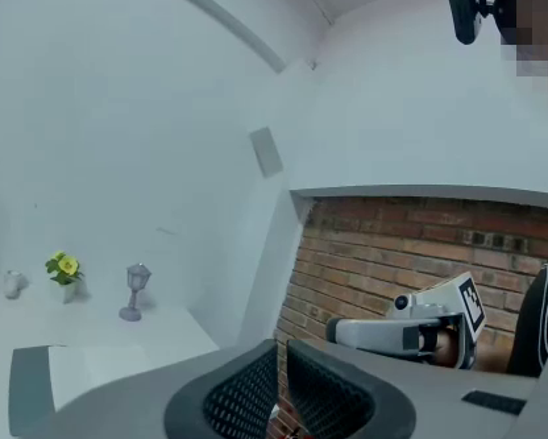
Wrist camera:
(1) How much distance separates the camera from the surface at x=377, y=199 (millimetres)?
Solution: 755 millimetres
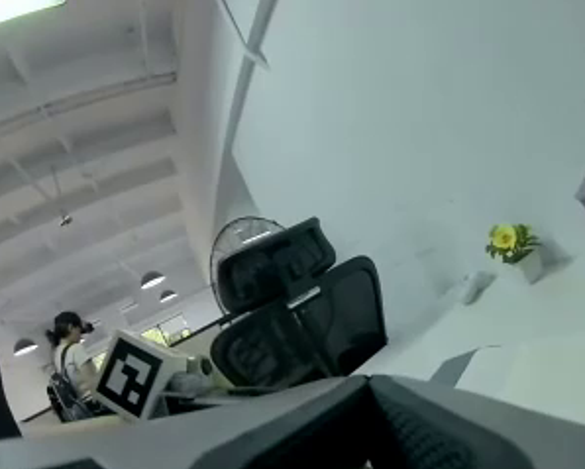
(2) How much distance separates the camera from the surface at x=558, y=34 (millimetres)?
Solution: 336 millimetres
